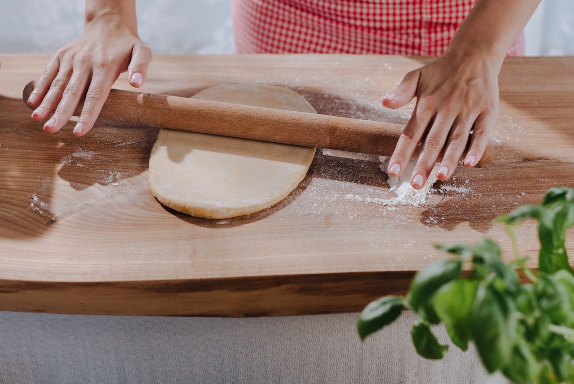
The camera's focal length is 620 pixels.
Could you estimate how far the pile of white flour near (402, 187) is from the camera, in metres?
0.760 m

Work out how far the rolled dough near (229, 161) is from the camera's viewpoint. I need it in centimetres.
77.0 cm

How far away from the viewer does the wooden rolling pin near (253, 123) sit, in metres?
0.778 m

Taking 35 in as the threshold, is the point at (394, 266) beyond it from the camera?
no

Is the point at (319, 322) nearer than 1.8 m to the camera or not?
yes

